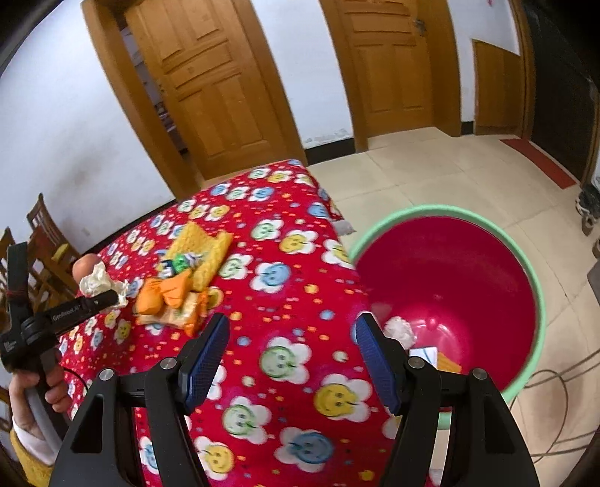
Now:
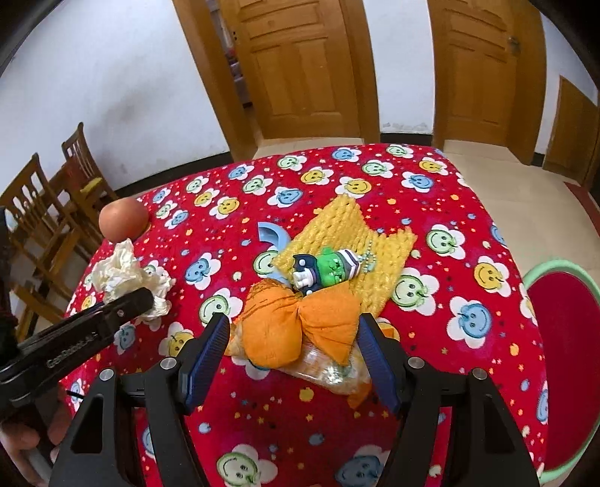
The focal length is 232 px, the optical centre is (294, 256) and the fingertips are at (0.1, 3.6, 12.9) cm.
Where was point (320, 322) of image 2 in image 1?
[164, 289]
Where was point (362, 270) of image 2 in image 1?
[200, 262]
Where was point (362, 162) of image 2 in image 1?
[229, 191]
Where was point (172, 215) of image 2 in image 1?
[119, 261]
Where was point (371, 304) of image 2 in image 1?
[199, 278]
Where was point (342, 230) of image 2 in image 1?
[190, 242]
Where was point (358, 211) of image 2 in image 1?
[200, 228]
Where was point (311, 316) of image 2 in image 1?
[162, 287]
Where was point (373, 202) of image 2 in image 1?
[225, 219]
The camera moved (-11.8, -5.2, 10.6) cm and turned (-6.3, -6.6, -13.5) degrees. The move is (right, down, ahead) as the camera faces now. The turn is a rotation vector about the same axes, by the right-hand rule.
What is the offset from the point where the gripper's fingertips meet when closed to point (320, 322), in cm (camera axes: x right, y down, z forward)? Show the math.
Same point in image 1: (164, 289)
Lens distortion: too large to triangulate
Depth by eye ~ 11.2 cm
Right of the camera = (x - centre x) * depth / focal length = (320 - 294) * 11.2 / 232 = 1.3 cm
Down from the camera = (y - centre y) * depth / focal length = (322 - 256) * 11.2 / 232 = 3.2 cm
Offset = (right, down, depth) - fingertips = (1.3, 3.2, 11.2) - (0.1, 3.6, 12.9) = (1.2, -0.4, -1.7) cm
Would the fingertips close on that exact spot? yes
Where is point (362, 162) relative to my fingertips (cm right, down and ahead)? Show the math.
Same point in image 1: (229, 191)
Lens distortion: too large to triangulate
Depth by eye ~ 25.7 cm
Right of the camera ~ 8.3 cm
Down from the camera ~ -11.5 cm
Offset = (right, down, depth) - fingertips = (8.3, -11.5, 25.7) - (0.1, 3.6, 12.9) = (8.2, -15.1, 12.8) cm
Would the fingertips close on that exact spot? no
